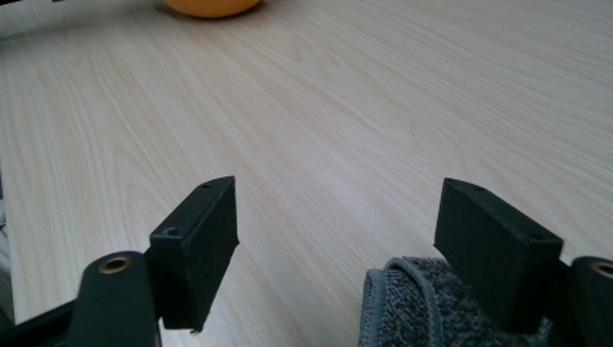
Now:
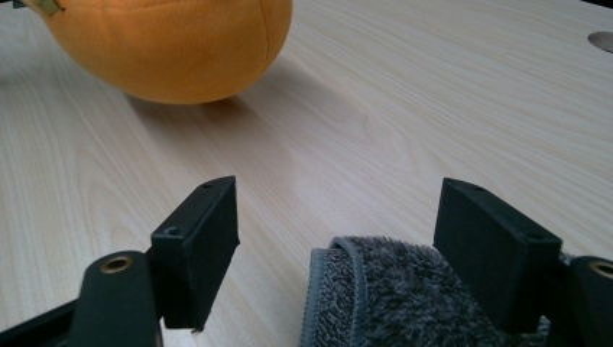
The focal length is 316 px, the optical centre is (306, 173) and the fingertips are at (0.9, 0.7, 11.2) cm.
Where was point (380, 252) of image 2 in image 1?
[448, 277]
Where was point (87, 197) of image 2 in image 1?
[117, 179]
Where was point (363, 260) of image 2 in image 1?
[434, 289]
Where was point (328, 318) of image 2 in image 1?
out of view
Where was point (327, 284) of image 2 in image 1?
[390, 311]
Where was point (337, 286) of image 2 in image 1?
[401, 315]
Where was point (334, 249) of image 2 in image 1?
[394, 270]
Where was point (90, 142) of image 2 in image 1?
[118, 125]
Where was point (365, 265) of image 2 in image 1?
[436, 295]
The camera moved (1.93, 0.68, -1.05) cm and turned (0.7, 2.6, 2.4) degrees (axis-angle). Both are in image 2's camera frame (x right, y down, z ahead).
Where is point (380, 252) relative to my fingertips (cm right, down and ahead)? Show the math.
Same point in image 1: (448, 277)
Lens distortion: small
Without the rotation = (448, 277) rotated by (-0.7, -2.6, -2.4) degrees = (436, 274)
Shift in x = 436 − 380 = 56 px
Pixels from centre = 436 − 306 = 130 px
Depth = (focal length × move right − pixels from centre × move ahead) / shift = (316 × 1.93 − 130 × (-1.05)) / 56 = (609.88 − (-136.5)) / 56 = 746.38 / 56 = 13.3 cm
Right of the camera = (x − centre x) × depth / focal length = (380 − 306) × 13.3 / 316 = 3.1 cm
Down from the camera = (y − centre y) × depth / focal length = (252 − 173) × 13.3 / 316 = 3.3 cm
From the fingertips = (right, down, depth) − fingertips = (3.1, 3.3, 13.3) − (0.9, 0.7, 11.2) = (2.2, 2.6, 2.1) cm
Would the fingertips close on that exact spot? no
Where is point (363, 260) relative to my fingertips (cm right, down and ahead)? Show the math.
Same point in image 1: (434, 289)
Lens distortion: small
Without the rotation = (434, 289) rotated by (-0.7, -2.6, -2.4) degrees = (423, 286)
Shift in x = 423 − 363 = 60 px
Pixels from centre = 423 − 306 = 117 px
Depth = (focal length × move right − pixels from centre × move ahead) / shift = (316 × 1.93 − 117 × (-1.05)) / 60 = (609.88 − (-122.85)) / 60 = 732.73 / 60 = 12.2 cm
Right of the camera = (x − centre x) × depth / focal length = (363 − 306) × 12.2 / 316 = 2.2 cm
Down from the camera = (y − centre y) × depth / focal length = (260 − 173) × 12.2 / 316 = 3.4 cm
From the fingertips = (right, down, depth) − fingertips = (2.2, 3.4, 12.2) − (0.9, 0.7, 11.2) = (1.3, 2.7, 1.0) cm
Would the fingertips close on that exact spot? no
